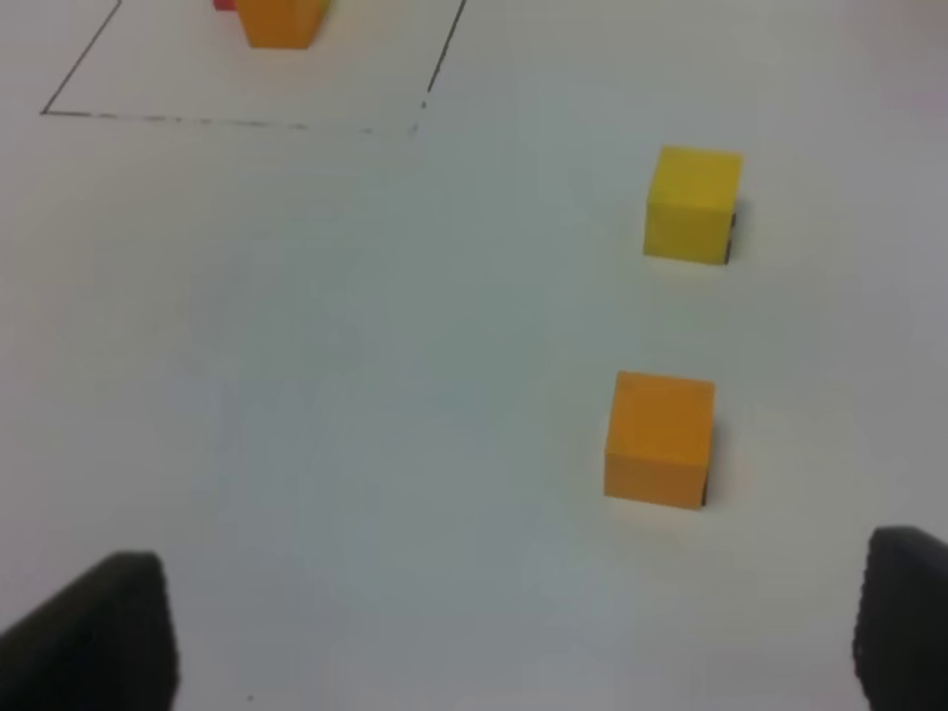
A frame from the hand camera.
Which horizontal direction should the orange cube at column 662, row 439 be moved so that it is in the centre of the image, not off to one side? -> left
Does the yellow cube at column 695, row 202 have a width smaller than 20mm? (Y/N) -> N
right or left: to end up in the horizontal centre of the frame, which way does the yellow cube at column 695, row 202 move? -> left
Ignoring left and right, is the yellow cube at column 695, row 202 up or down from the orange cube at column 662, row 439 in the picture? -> up
